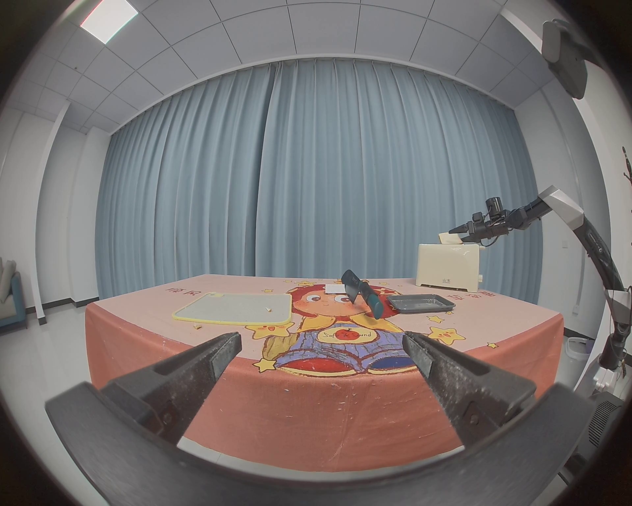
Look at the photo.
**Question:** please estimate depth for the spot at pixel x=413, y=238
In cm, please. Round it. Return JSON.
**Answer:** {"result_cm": 118}

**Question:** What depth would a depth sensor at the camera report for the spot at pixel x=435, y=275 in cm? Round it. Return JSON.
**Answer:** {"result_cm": 52}

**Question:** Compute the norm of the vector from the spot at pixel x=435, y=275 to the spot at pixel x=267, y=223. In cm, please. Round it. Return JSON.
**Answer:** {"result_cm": 109}

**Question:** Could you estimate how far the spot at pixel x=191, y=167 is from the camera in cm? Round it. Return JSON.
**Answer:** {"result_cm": 128}

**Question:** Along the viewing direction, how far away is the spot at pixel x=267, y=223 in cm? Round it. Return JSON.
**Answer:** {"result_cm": 123}

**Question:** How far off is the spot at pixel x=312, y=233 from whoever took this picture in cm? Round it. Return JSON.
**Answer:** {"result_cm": 120}

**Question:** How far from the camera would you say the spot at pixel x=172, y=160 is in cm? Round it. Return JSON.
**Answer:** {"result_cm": 130}

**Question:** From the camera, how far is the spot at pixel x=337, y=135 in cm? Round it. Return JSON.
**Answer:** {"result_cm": 118}

